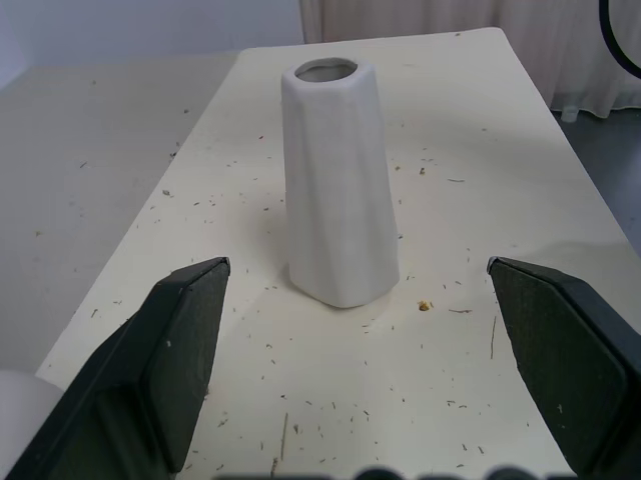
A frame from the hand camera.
[request] Range to the spot at pixel 371,265?
Options: 224.4 centimetres | 23.3 centimetres | 49.6 centimetres | 105.5 centimetres
[reply] 23.3 centimetres
[request] farther from camera: the spot at pixel 513,318 or the spot at pixel 345,312?
Options: the spot at pixel 345,312 | the spot at pixel 513,318
[reply] the spot at pixel 345,312
[request] How far from the camera would you say the spot at pixel 150,451 is?
Options: 6.4 centimetres | 3.7 centimetres
[reply] 6.4 centimetres
[request] nearer the camera? the spot at pixel 208,150 or the spot at pixel 166,120
Options: the spot at pixel 166,120 | the spot at pixel 208,150
[reply] the spot at pixel 208,150
[request] Estimate how far from the lens the spot at pixel 590,447 is.
Options: 4.6 centimetres | 9.7 centimetres | 6.7 centimetres
[reply] 6.7 centimetres
